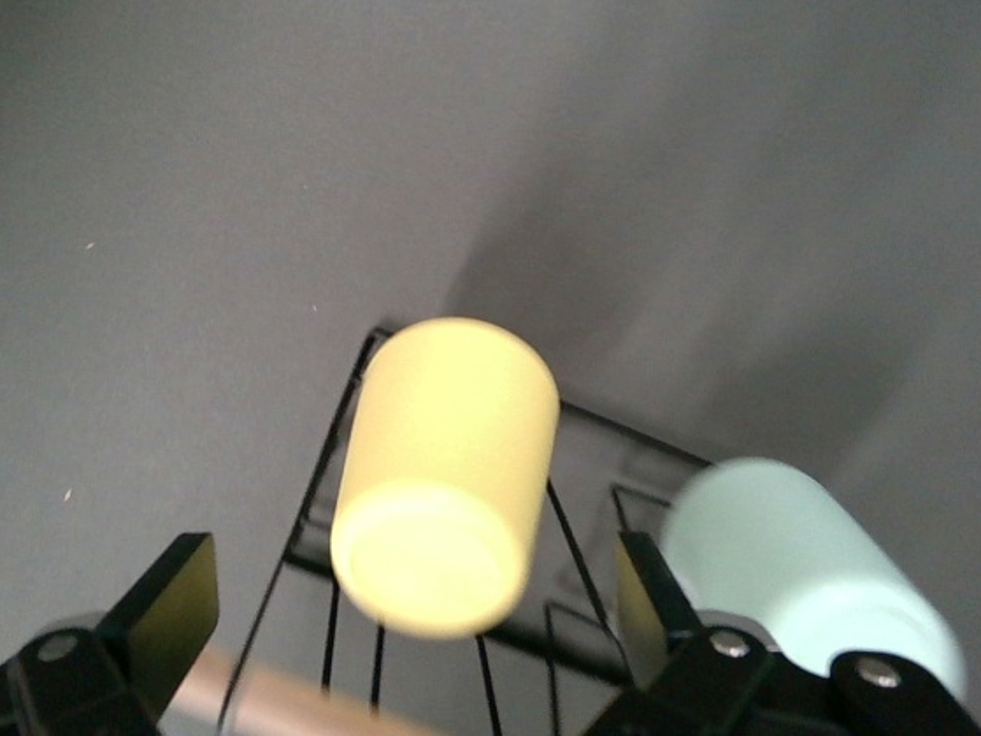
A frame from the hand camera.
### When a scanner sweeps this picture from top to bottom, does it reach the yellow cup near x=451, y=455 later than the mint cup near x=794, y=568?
no

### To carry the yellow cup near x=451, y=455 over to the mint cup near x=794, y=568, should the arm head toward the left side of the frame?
no

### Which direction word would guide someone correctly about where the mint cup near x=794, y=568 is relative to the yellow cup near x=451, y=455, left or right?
right

